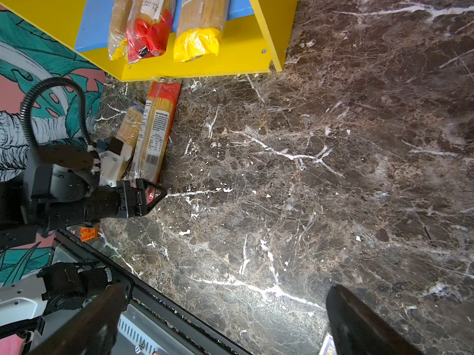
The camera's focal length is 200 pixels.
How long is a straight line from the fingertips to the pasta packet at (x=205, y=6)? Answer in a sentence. The gap between the jaw tips and the pasta packet at (x=205, y=6) is about 33.1 cm.
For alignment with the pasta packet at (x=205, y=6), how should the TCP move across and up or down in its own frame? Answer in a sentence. In the gripper frame, pointing the fingers straight at the pasta packet at (x=205, y=6) calls for a shift of 2.8 cm to the left and 16.1 cm up.
